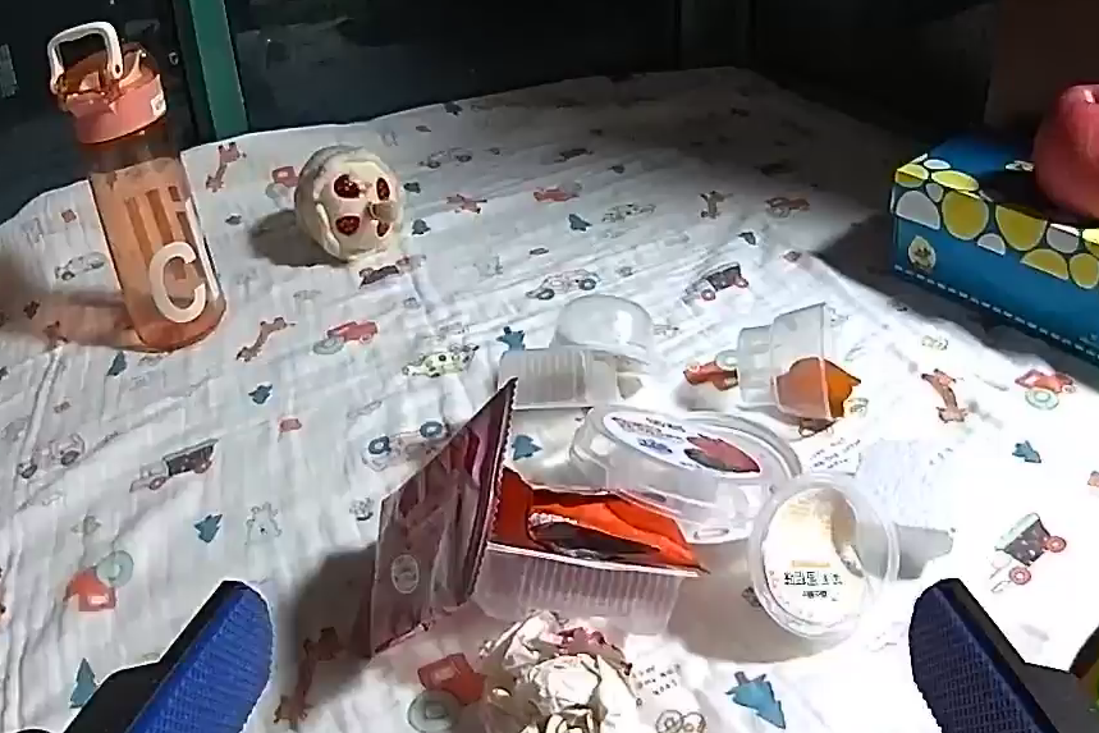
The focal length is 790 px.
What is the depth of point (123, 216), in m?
0.46
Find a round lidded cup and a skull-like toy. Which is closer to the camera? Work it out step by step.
Round lidded cup: at (823, 553), depth ≈ 31.8 cm
Skull-like toy: at (349, 201), depth ≈ 56.2 cm
Compare the depths: 31.8 < 56.2
Answer: round lidded cup
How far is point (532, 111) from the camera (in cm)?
82.7
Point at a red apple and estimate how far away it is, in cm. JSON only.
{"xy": [1091, 150], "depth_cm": 38.9}
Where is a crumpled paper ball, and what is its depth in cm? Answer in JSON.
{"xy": [567, 700], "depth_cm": 24.4}
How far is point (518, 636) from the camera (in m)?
0.27
